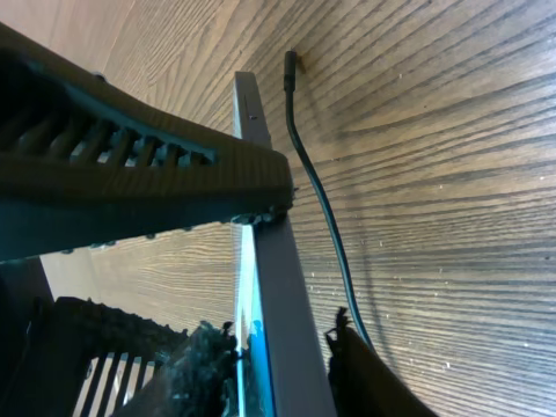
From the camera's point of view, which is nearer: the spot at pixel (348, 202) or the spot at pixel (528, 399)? the spot at pixel (528, 399)
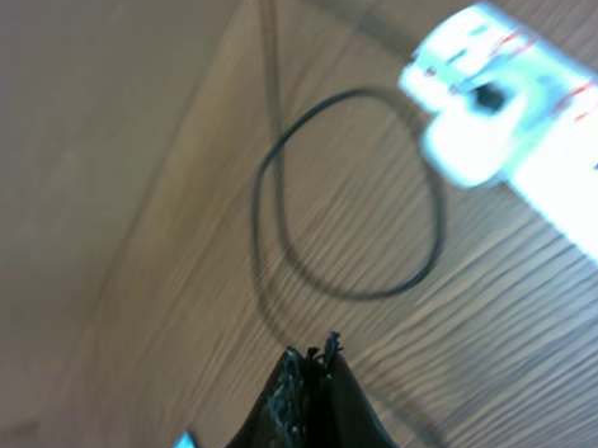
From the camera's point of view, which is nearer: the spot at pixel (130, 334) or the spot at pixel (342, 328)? the spot at pixel (342, 328)
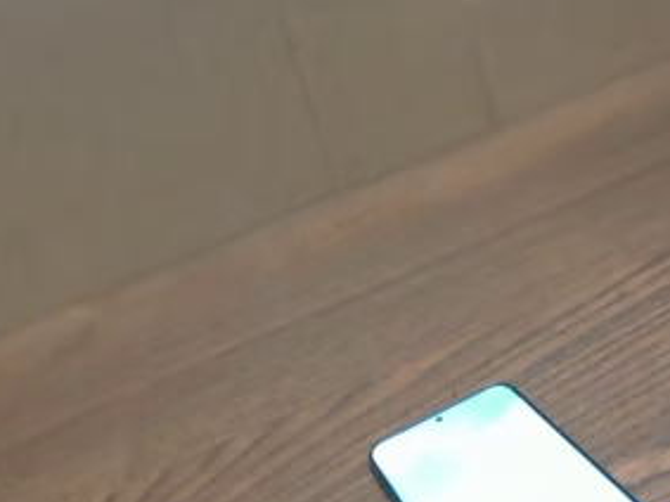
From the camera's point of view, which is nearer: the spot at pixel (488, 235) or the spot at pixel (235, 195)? the spot at pixel (488, 235)
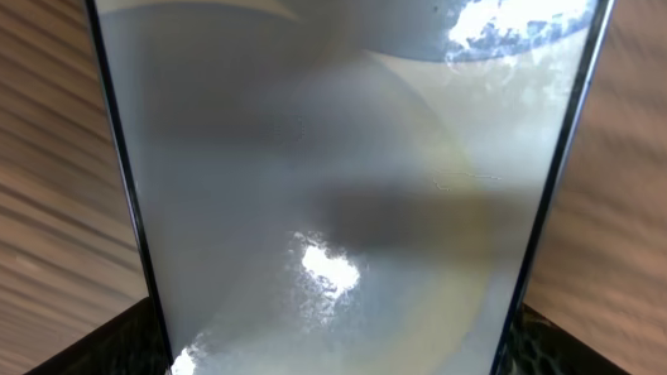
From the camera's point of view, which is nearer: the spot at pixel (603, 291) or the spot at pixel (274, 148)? the spot at pixel (274, 148)
